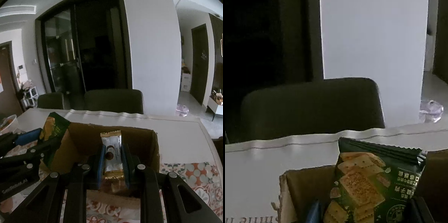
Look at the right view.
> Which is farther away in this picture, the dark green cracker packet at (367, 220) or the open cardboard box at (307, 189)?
open cardboard box
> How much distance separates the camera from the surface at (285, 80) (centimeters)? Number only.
147.7
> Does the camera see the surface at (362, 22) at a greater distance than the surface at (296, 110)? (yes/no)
Yes
